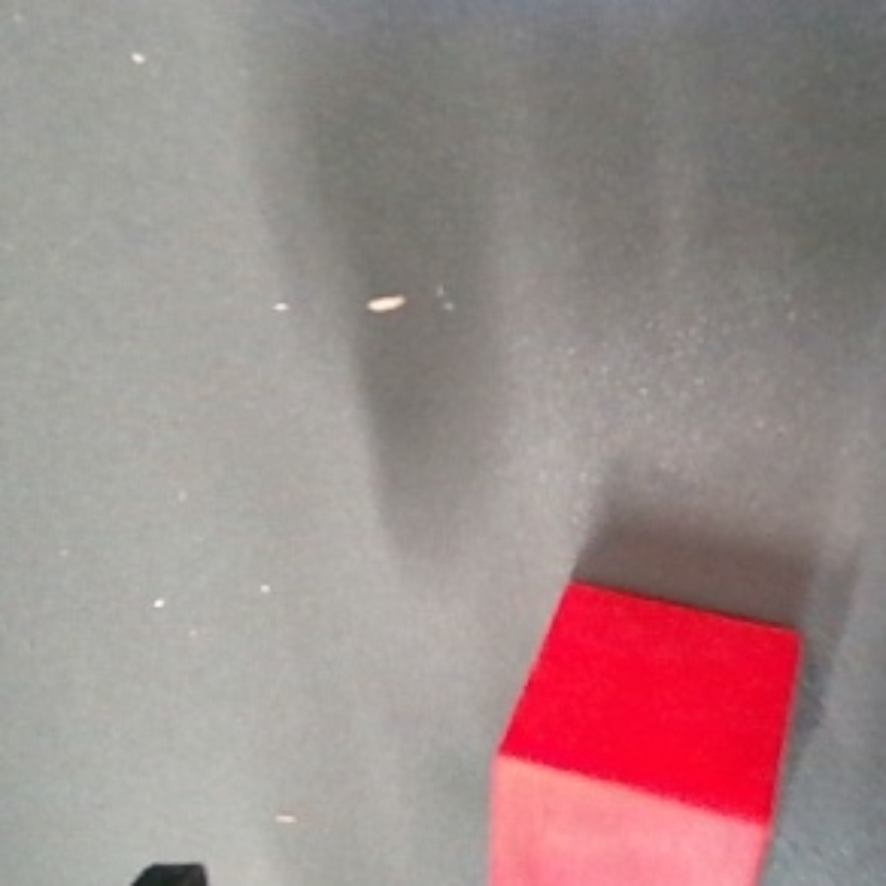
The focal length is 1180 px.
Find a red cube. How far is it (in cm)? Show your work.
Location: (638, 763)
Opposite edges: (501, 748), (771, 808)
Apparent size = sqrt((771 - 501)**2 + (808 - 748)**2) = 277 px
Actual size ~ 3.2 cm
Distance = focal length * actual size / apparent size = 1180 * 3.2 / 277 = 13.6 cm
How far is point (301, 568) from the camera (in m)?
0.176
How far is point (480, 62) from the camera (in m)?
0.127
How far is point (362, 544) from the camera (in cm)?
17.1
